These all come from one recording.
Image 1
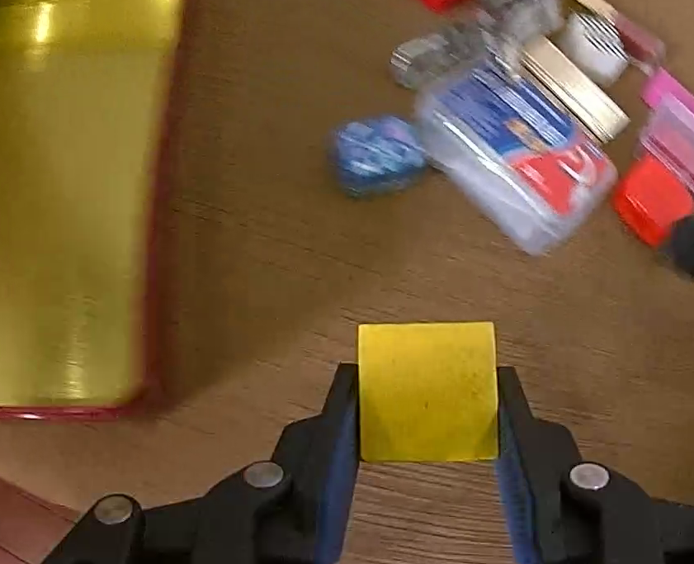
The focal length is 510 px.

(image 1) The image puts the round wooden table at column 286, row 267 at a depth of 221 mm.
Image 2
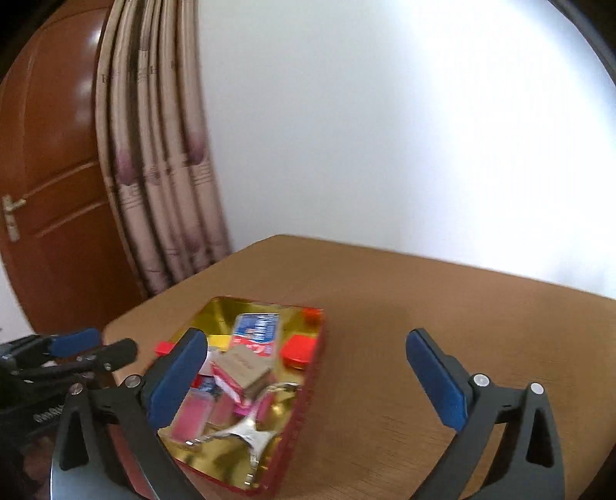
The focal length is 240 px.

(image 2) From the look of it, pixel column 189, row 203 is 880 mm from the camera.
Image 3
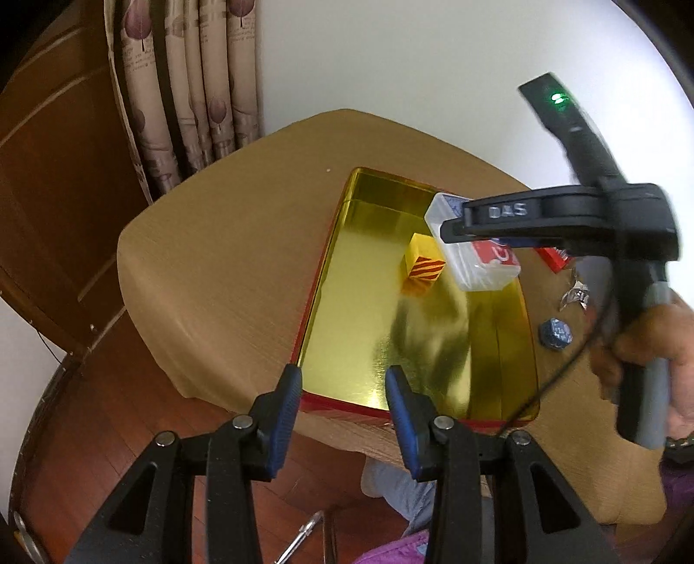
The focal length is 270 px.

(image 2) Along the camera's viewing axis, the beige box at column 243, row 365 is 211 mm out.
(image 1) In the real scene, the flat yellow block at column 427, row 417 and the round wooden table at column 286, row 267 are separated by 132 mm, point to point.
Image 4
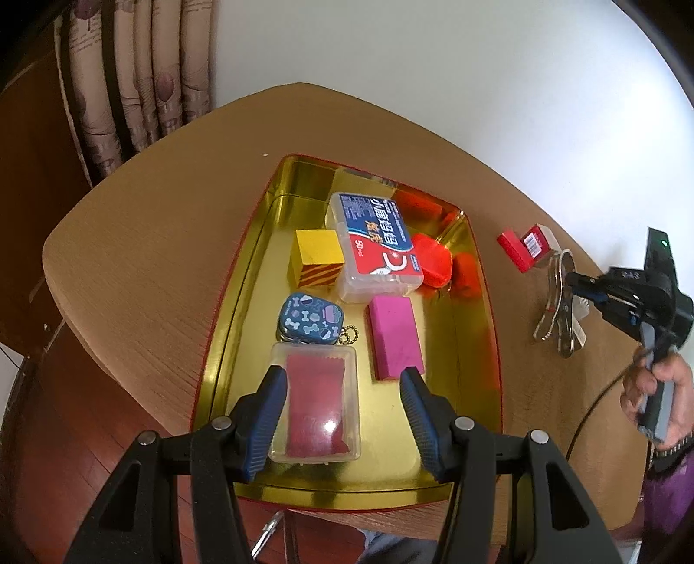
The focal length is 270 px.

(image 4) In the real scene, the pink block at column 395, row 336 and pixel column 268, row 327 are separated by 91 mm, point to point.
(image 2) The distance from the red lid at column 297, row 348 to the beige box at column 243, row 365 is 98 mm.
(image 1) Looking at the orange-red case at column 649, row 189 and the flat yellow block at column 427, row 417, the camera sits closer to the flat yellow block.
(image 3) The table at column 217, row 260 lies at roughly 249 mm from the camera.
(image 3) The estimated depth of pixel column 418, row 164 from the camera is 410 mm.
